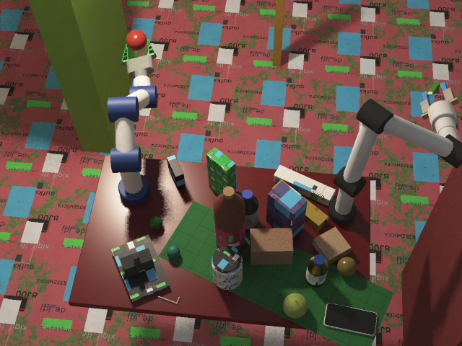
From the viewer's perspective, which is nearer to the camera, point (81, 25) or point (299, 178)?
point (299, 178)

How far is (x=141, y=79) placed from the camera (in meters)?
2.200

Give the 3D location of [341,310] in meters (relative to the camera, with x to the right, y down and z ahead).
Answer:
(0.313, 0.388, 1.920)

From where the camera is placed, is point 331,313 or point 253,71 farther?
point 253,71

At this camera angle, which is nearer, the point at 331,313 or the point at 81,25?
the point at 331,313

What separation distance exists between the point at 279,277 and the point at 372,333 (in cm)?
30.5

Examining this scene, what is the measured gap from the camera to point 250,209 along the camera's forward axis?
195.7cm

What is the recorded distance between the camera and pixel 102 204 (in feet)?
6.972

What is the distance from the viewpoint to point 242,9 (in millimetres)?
3564

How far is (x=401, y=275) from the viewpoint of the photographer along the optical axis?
108.75 inches

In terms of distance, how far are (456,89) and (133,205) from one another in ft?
6.119

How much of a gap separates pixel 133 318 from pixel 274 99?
123.7 centimetres

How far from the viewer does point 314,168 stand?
304.0 cm

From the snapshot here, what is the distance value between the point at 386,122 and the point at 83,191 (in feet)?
5.484

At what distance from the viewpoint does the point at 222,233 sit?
1901 mm

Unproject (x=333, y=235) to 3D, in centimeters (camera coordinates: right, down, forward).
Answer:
(30.4, 18.5, 201.2)

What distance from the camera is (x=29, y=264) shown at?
281.8 centimetres
